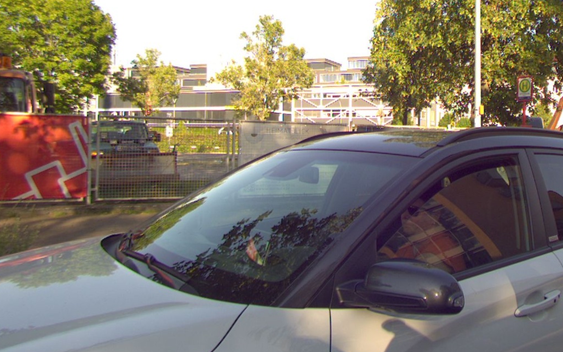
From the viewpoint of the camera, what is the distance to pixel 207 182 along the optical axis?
9.25 feet

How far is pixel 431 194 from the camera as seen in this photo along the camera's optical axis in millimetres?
3644

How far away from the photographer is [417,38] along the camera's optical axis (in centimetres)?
1519

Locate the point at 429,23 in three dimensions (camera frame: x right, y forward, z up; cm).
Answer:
(516, 1813, 507)

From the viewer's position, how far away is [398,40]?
16.4 metres

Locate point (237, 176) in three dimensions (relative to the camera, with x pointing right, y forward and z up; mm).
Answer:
(-200, 2657, 2)

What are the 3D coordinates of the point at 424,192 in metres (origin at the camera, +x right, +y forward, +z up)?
(0.97, 3.59, -0.11)

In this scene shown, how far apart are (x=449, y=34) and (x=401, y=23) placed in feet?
6.51

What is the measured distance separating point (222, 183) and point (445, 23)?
586 inches

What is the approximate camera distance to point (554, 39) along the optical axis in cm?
1630

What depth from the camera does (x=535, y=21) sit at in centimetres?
1437

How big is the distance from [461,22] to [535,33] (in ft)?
10.2

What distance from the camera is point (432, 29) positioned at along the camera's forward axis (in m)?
15.6

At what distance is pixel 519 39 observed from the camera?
45.7ft

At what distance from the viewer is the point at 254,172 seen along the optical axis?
101 inches
